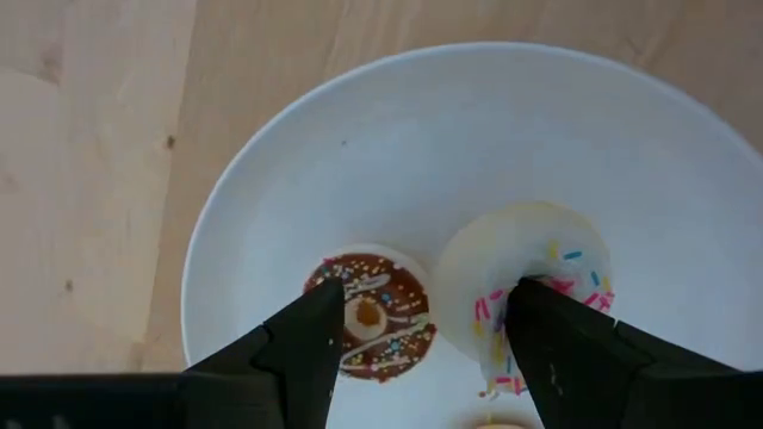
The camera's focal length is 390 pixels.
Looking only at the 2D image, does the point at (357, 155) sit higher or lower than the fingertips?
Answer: higher
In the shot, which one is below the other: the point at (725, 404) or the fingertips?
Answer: the point at (725, 404)
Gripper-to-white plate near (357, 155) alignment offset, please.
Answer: left by 2.0 cm and up by 3.1 cm
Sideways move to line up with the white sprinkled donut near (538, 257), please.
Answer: right by 3.0 cm
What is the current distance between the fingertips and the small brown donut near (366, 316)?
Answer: 2.6 cm
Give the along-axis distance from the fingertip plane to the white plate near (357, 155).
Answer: 3.3 cm
